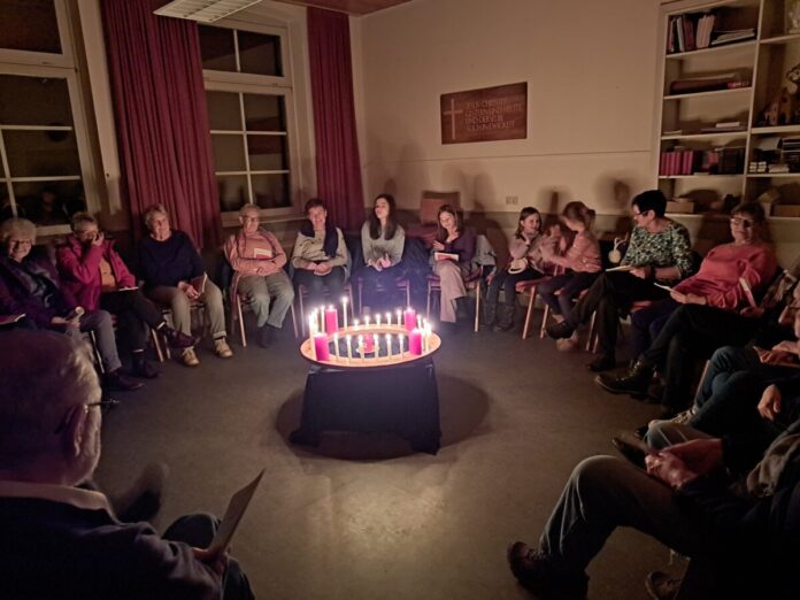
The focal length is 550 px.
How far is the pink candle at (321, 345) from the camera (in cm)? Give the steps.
Edges: (320, 332), (323, 361)
True size ≈ 15.5 cm
Size in the image = sqrt((323 - 320)^2 + (361 - 332)^2) = 29 px
Distance from the camera = focal length * true size / size in the image = 550 * 15.5 / 29 = 294.0 cm
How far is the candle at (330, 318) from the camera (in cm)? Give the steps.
Edges: (330, 305), (331, 334)
True size ≈ 18.2 cm
Size in the image = sqrt((331 - 330)^2 + (334 - 305)^2) = 29 px
Distance from the camera = focal length * true size / size in the image = 550 * 18.2 / 29 = 345.2 cm
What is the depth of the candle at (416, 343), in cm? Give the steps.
Edges: (415, 328), (415, 355)
True size ≈ 14.8 cm
Size in the image = 355 - 328 = 27 px
Distance from the camera = focal length * true size / size in the image = 550 * 14.8 / 27 = 301.5 cm
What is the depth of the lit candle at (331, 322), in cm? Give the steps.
Edges: (331, 305), (332, 334)
True size ≈ 18.3 cm
Size in the image = sqrt((332 - 331)^2 + (334 - 305)^2) = 29 px
Distance from the camera = focal length * true size / size in the image = 550 * 18.3 / 29 = 347.1 cm
